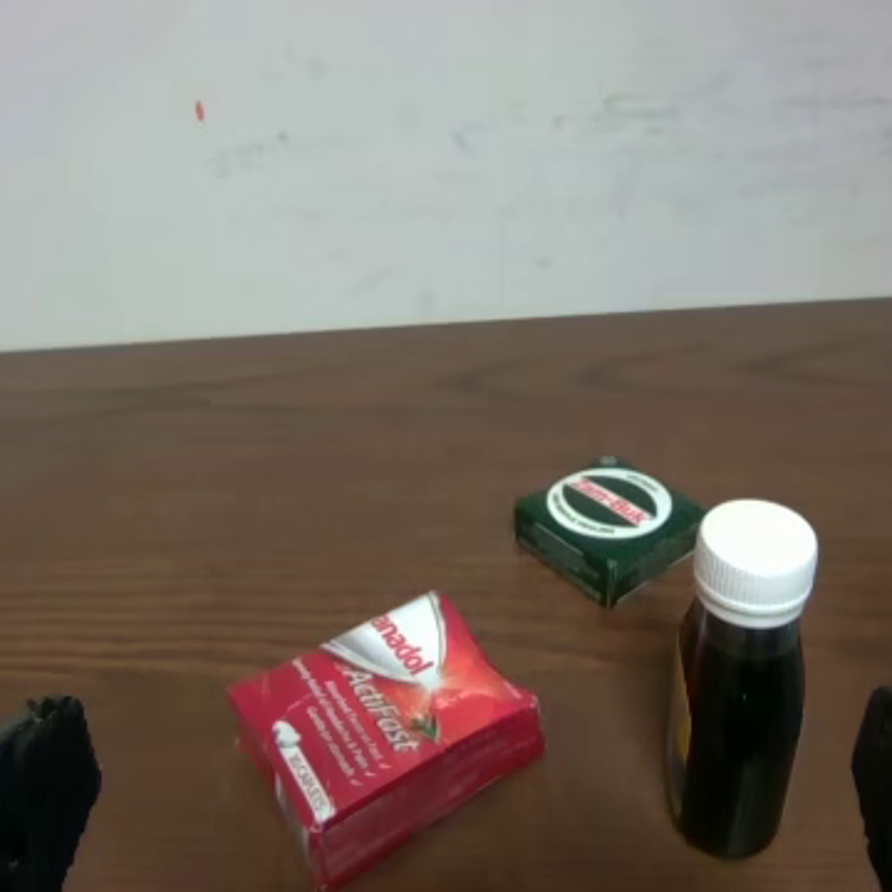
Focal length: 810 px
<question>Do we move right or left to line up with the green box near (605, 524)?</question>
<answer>Right, as far as I can tell.</answer>
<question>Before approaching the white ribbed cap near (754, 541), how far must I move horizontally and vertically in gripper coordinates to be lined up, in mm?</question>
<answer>The in-plane displacement from the gripper axis to the white ribbed cap near (754, 541) amounts to 78 millimetres to the right and 41 millimetres down.</answer>
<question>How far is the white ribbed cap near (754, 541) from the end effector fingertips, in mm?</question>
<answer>Something like 137 millimetres.</answer>
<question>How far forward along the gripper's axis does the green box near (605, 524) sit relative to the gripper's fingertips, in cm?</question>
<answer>23.5 centimetres.</answer>
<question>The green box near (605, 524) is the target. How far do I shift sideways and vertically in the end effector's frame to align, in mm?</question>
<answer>To line the gripper up with the green box near (605, 524) in its own frame, it should move 67 millimetres to the right and 115 millimetres down.</answer>
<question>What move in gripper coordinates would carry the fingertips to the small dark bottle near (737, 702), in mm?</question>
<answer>Go 77 millimetres to the right, 86 millimetres down and 95 millimetres forward.</answer>
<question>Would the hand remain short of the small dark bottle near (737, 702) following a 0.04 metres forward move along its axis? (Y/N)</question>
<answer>Y</answer>
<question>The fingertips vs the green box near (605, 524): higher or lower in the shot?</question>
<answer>The fingertips are lower in the shot.</answer>
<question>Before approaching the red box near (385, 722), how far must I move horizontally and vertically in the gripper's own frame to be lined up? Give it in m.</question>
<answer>The in-plane displacement from the gripper axis to the red box near (385, 722) amounts to 0.022 metres to the left and 0.124 metres down.</answer>
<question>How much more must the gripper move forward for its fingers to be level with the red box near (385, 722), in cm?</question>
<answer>12.5 centimetres.</answer>
